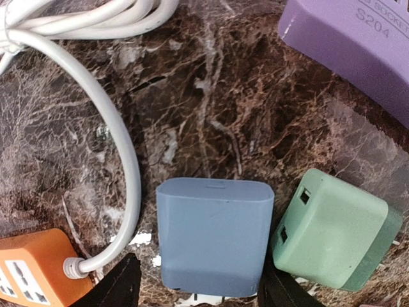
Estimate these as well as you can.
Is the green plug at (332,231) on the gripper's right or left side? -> right
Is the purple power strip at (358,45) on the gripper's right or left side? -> right
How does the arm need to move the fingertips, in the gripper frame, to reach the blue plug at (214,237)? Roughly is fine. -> right 1 centimeter, up 3 centimeters and back 1 centimeter
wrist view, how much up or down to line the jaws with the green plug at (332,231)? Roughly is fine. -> up 4 centimeters
